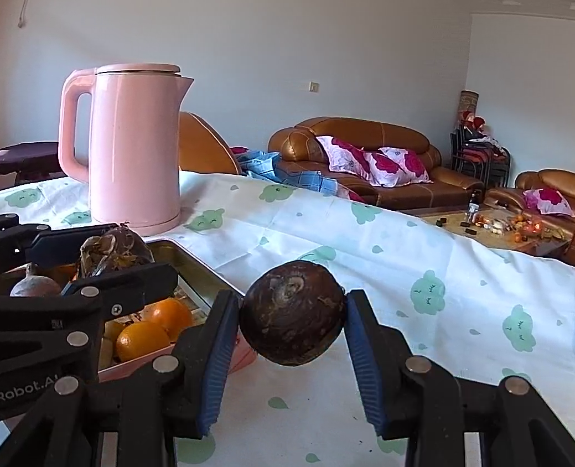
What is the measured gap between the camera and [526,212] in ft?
8.24

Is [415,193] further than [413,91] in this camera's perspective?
No

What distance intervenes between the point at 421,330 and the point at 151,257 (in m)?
0.26

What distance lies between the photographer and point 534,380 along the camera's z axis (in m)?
0.23

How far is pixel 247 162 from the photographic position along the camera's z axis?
60.92 inches

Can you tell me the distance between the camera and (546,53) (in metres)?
2.82

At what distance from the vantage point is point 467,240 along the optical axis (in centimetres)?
40.0

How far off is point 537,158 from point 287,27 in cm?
324.1

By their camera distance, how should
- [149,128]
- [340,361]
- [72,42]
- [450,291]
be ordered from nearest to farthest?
[340,361]
[450,291]
[149,128]
[72,42]

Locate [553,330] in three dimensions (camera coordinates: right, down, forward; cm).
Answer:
(30.5, 11.8, 29.1)

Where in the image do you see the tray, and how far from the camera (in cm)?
(202,266), 29.5 cm

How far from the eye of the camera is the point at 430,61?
11.369 feet

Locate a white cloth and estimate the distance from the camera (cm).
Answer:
(492, 358), 26.8 cm

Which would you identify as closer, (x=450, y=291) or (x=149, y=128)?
(x=450, y=291)

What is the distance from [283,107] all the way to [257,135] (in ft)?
1.12

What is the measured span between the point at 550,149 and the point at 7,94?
17.469 ft

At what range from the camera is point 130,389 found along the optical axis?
0.07m

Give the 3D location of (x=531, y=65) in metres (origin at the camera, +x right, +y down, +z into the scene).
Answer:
(3.071, -2.039, 3.044)

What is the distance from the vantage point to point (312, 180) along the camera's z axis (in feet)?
5.52
